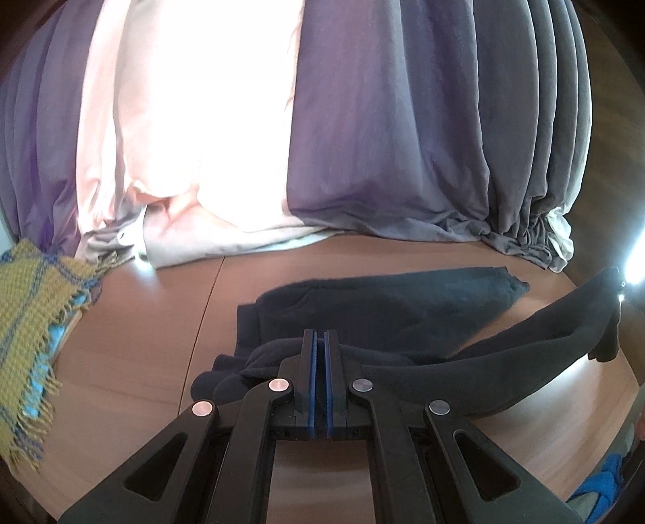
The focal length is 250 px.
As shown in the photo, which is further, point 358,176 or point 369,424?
point 358,176

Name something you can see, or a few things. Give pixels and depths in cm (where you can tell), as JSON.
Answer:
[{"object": "yellow blanket", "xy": [32, 306]}, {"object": "wooden table", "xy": [153, 342], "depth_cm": 28.9}, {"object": "dark pants", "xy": [382, 306], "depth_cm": 34.1}]

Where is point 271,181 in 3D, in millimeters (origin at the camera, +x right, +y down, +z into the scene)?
(-100, -184, 471)

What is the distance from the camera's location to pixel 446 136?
435 millimetres

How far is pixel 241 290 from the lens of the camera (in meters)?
0.392

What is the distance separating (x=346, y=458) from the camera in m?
0.197

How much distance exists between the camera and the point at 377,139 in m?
0.379

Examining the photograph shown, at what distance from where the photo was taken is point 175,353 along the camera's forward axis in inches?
11.10

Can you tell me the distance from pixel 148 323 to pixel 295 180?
378 millimetres

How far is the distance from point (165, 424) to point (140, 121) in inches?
16.64

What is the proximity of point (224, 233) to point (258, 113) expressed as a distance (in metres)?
0.245

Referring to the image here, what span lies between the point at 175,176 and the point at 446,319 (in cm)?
51.8

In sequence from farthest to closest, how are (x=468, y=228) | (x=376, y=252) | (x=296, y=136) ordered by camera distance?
(x=468, y=228) > (x=376, y=252) > (x=296, y=136)

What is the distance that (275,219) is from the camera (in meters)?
0.511

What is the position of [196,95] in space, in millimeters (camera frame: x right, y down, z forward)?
(-205, -292, 294)

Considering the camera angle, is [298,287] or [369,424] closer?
[369,424]

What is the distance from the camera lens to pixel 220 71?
0.279 m

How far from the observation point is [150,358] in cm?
26.7
